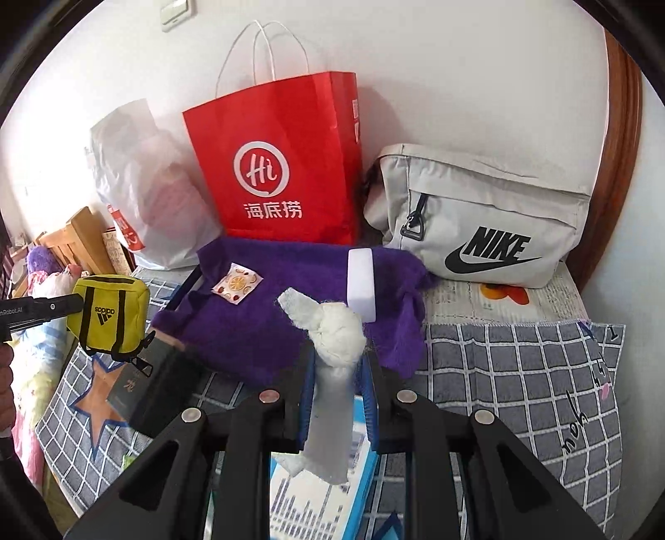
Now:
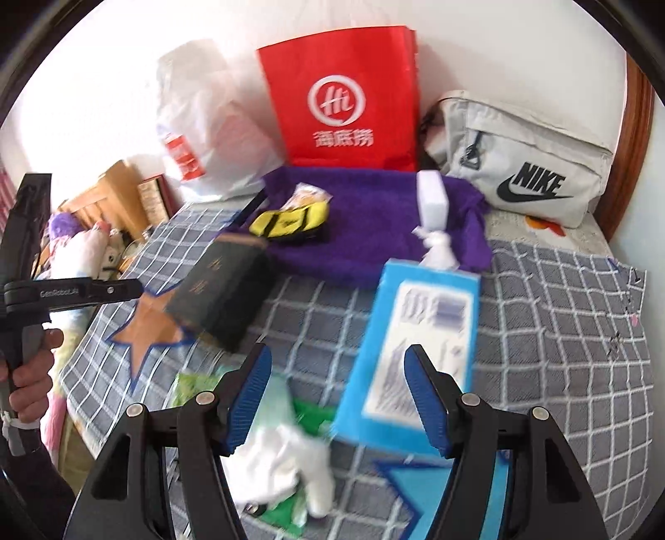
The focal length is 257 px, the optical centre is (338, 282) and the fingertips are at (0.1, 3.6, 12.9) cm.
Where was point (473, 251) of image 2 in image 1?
[401, 349]
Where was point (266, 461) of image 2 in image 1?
out of view
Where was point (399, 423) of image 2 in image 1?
out of view
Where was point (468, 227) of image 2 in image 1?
[401, 316]
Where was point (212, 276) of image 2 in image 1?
[139, 376]
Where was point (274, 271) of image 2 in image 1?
[200, 365]
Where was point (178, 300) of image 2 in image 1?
[114, 395]
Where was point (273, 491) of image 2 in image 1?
out of view
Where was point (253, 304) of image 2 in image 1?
[182, 397]
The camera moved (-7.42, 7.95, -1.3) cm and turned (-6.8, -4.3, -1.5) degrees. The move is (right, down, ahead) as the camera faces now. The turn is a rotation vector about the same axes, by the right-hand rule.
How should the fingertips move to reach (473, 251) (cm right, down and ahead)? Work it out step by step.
In image 1: (401, 349)
Lens distortion: too large to triangulate
Estimated depth ≈ 26.2 cm
Right of the camera ≈ 15.4 cm
Down from the camera ≈ -3.6 cm
From the fingertips = (right, down, depth) − fingertips = (15.4, -3.6, 26.2) − (0.1, 3.6, 12.9) = (15.3, -7.2, 13.3) cm
Between the fingers? no
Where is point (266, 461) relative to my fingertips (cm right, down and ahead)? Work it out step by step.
In image 1: out of view, so can't triangulate
Estimated depth ≈ 14.4 cm
Right of the camera ≈ -5.1 cm
Down from the camera ≈ 12.6 cm
From the fingertips = (right, down, depth) − fingertips = (-5.1, 12.6, 14.4) − (0.1, 3.6, 12.9) = (-5.2, 9.0, 1.5) cm
Between the fingers? no
